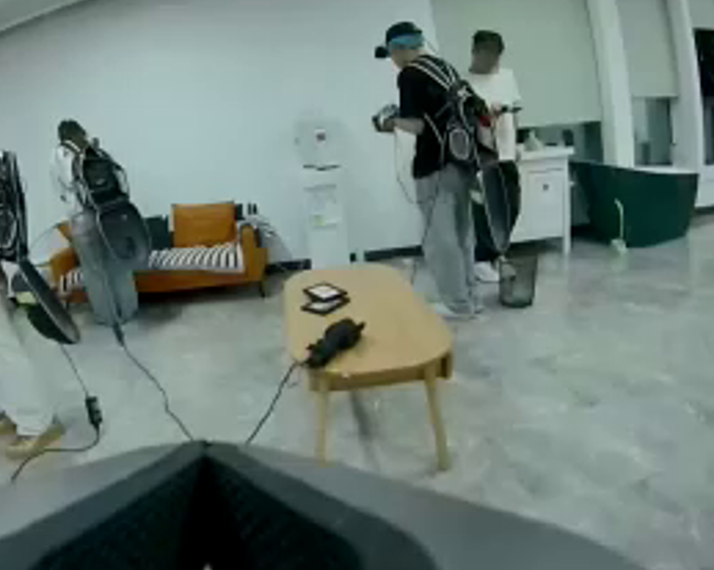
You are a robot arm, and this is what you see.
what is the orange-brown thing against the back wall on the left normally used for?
sitting on
Find which of the surface at x=381, y=75 and the table at x=387, y=326 lies farther from the camera. Tell me briefly.
The surface at x=381, y=75.
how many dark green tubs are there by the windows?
there is one dark green tub.
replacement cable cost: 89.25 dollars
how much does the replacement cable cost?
89.25 dollars
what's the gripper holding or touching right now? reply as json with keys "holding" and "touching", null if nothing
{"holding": null, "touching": null}
